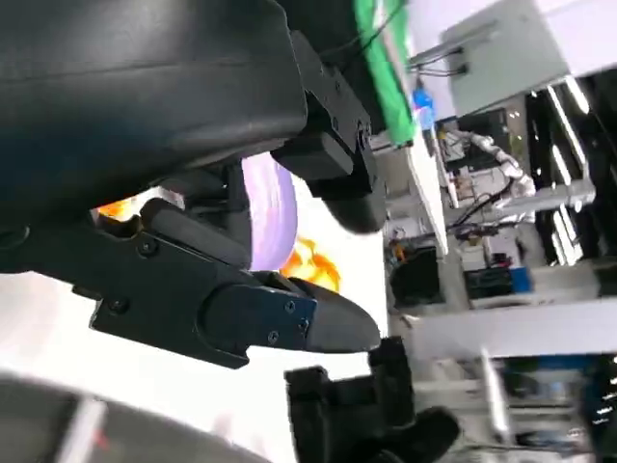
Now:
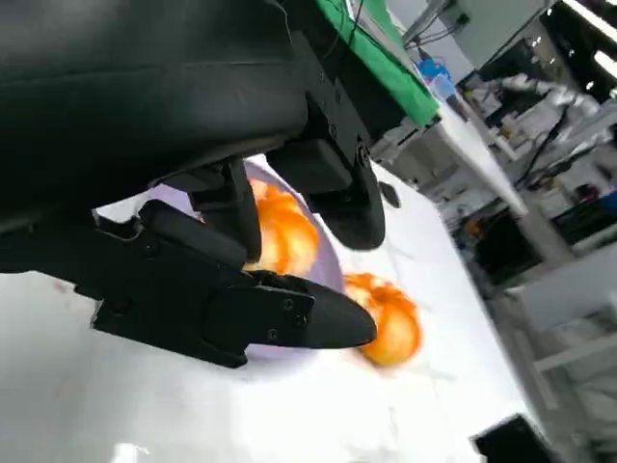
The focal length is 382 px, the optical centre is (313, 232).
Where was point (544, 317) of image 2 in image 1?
[425, 349]
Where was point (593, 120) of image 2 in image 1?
[528, 199]
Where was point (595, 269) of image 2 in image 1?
[480, 324]
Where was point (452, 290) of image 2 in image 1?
[367, 286]
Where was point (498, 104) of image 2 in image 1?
[462, 154]
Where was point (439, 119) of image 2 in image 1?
[411, 144]
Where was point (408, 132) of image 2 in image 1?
[382, 144]
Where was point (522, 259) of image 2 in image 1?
[428, 294]
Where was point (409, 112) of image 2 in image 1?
[390, 127]
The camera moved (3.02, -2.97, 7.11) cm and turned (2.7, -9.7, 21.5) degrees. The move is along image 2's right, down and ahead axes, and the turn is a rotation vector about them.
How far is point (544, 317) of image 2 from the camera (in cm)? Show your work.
Match in image 1: (425, 349)
Lens distortion: small
Without the rotation = (425, 349) rotated by (-2.7, 9.7, -21.5) degrees = (543, 312)
Shift in y = 312 - 317 = -5 px, too small to triangulate
Depth by eye ~ 294.4 cm
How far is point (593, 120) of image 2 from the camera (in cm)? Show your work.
Match in image 1: (528, 199)
Lens distortion: small
Without the rotation = (528, 199) rotated by (-2.7, 9.7, -21.5) degrees = (591, 117)
Shift in y = 117 - 120 = -3 px, too small to triangulate
Depth by eye ~ 201.7 cm
